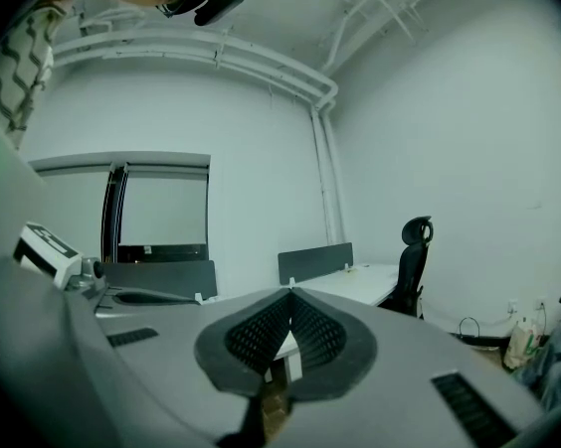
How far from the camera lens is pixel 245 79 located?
1.300 metres

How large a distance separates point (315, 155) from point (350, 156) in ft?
1.402

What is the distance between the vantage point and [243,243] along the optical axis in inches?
43.46

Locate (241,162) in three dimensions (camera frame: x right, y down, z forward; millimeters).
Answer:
(-330, -507, 1177)

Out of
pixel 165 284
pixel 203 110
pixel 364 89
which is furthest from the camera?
pixel 364 89

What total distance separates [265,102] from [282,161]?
0.758 meters

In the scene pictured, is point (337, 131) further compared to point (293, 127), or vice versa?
point (337, 131)

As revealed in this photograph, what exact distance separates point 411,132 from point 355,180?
753 mm

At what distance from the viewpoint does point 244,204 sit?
3.760 ft

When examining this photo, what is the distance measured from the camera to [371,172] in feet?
4.426

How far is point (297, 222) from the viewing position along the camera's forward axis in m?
1.339

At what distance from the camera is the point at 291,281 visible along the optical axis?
108.9 cm

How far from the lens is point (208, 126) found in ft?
3.552

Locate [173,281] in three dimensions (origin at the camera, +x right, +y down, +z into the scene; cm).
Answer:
(-64.7, 35.1, 79.0)

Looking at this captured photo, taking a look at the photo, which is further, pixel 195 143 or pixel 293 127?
pixel 293 127

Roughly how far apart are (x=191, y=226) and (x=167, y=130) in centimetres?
80.6

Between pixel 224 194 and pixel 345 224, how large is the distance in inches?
47.28

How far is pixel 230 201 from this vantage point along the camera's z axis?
3.616ft

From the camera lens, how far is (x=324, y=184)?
1.493 metres

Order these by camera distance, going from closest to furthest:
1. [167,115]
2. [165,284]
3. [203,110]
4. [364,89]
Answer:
[165,284], [167,115], [203,110], [364,89]

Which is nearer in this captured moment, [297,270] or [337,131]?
[297,270]

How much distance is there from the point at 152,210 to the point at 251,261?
0.878 metres

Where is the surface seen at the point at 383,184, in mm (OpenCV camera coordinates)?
(1000, -383, 1247)
